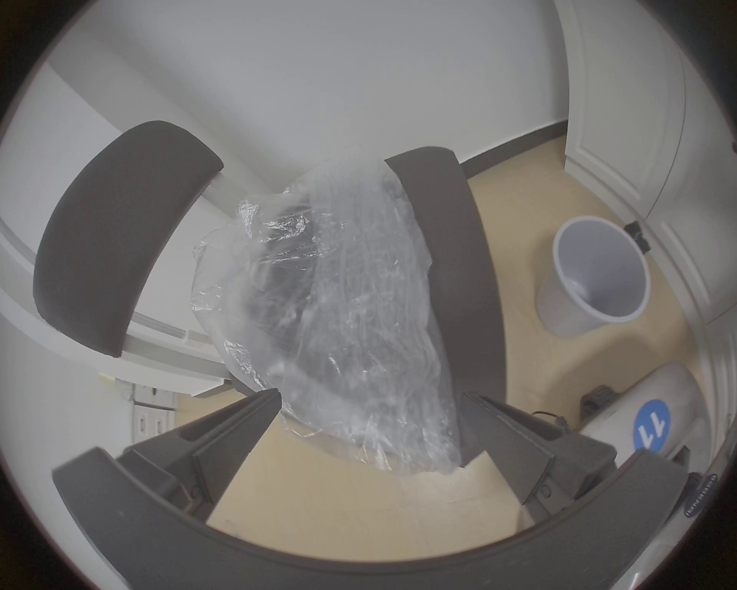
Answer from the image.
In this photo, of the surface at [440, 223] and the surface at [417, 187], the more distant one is the surface at [417, 187].
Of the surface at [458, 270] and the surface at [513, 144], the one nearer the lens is the surface at [458, 270].
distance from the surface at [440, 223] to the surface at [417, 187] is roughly 7.5 cm
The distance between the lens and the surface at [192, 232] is 34.7 cm.
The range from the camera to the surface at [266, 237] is 23.4 cm.
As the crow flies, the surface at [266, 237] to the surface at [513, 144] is 102.5 cm.
